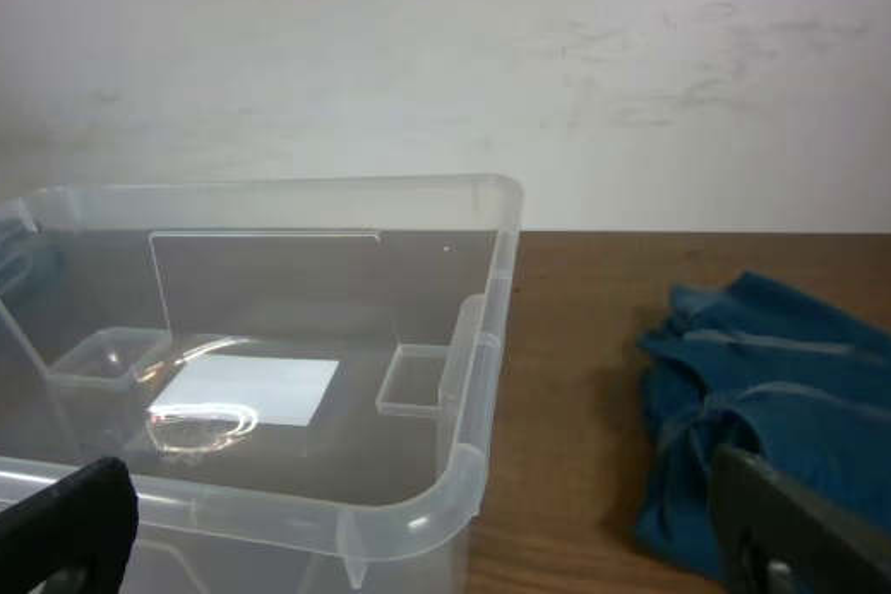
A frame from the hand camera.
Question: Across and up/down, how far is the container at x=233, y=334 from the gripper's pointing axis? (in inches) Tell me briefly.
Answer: Move 5.6 inches to the left and 6.5 inches down.

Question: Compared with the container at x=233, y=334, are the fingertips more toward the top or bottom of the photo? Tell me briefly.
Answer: The fingertips are closer to the bottom edge than the container at x=233, y=334.

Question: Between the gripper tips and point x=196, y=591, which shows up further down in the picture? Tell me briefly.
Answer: In the picture, point x=196, y=591 appears further down.

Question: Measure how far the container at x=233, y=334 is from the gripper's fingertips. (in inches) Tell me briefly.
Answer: The gap is 15.9 inches.

